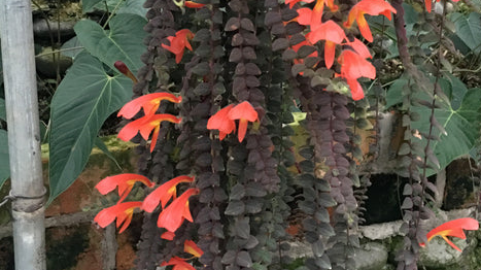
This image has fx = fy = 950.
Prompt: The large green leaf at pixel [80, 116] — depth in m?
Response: around 1.25 m

